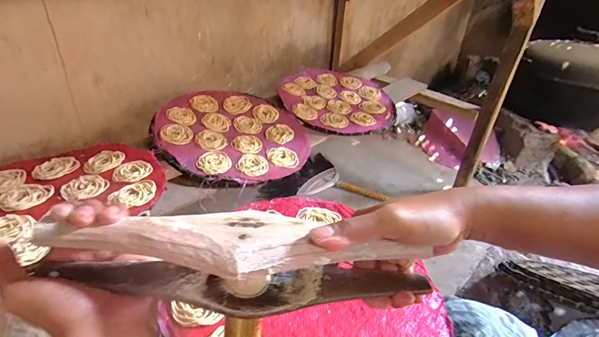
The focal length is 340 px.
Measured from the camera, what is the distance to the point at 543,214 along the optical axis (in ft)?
0.864

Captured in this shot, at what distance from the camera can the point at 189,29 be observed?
0.976 metres

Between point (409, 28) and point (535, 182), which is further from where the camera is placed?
point (535, 182)

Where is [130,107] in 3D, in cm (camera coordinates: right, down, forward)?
(-47.2, -17.1, 95.3)

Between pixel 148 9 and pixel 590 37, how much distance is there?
163.1 cm

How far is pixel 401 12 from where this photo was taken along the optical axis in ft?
5.071

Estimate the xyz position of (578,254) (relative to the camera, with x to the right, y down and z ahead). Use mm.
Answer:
(222, 68, 272)

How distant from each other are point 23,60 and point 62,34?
0.101 metres

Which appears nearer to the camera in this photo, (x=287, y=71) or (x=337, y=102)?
(x=337, y=102)

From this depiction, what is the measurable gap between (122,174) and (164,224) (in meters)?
0.419

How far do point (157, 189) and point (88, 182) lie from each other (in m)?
0.133

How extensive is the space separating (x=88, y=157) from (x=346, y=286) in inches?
23.72

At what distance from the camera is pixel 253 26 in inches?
43.66

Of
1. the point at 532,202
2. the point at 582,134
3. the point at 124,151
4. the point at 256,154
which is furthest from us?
the point at 582,134

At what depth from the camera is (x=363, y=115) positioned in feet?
3.200

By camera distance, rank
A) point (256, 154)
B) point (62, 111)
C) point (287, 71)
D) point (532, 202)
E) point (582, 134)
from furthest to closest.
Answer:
point (582, 134) → point (287, 71) → point (62, 111) → point (256, 154) → point (532, 202)

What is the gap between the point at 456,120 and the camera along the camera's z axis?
1.480 metres

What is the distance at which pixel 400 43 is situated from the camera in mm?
1694

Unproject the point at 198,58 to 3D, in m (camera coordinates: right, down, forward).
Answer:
(-0.305, -0.332, 1.032)

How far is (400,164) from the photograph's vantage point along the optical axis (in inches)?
56.32

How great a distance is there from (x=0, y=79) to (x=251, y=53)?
66.2 centimetres

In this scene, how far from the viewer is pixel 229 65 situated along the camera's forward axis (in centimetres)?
111.2

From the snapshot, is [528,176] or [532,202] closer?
[532,202]
